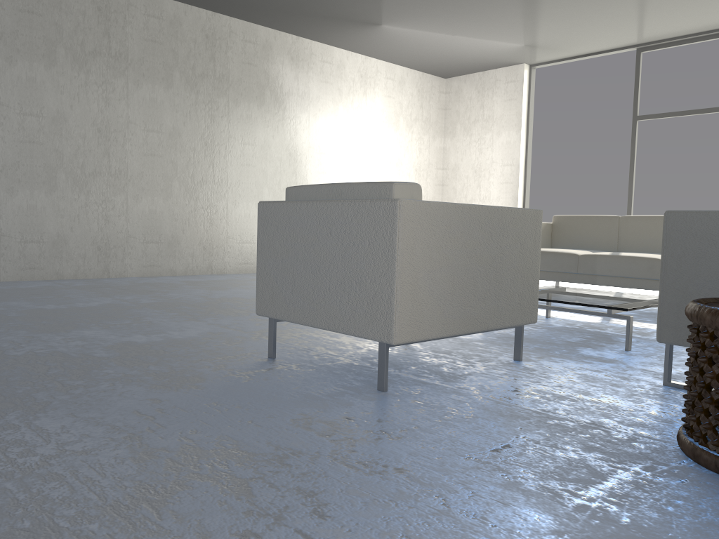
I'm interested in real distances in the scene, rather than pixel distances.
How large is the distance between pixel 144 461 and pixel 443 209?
1139 mm

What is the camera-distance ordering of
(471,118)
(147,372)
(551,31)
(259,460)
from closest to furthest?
(259,460) → (147,372) → (551,31) → (471,118)

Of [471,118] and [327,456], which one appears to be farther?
[471,118]

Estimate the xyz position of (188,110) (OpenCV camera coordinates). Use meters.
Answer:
(-1.59, -1.48, 5.80)

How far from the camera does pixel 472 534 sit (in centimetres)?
104

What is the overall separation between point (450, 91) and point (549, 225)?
3.62m

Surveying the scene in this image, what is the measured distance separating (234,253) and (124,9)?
2.38 meters

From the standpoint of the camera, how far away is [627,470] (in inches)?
52.8

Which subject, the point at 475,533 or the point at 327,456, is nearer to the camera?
the point at 475,533

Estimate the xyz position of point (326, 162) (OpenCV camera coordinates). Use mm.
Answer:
(-373, -1198, 6966)

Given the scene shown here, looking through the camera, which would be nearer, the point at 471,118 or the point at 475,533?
the point at 475,533

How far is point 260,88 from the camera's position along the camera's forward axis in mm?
6314

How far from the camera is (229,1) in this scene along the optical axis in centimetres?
562

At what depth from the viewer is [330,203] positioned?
2056mm

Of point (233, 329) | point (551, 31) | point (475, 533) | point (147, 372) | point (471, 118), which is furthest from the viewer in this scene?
point (471, 118)

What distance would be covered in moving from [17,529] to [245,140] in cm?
553

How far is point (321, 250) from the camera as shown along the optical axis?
2095 mm

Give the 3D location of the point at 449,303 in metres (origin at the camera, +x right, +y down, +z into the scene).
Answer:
(0.29, 0.11, 2.02)

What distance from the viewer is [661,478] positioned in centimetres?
130

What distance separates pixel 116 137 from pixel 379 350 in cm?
428

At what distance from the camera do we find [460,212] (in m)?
2.03

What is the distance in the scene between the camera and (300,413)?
5.50ft

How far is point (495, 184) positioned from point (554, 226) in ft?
8.61
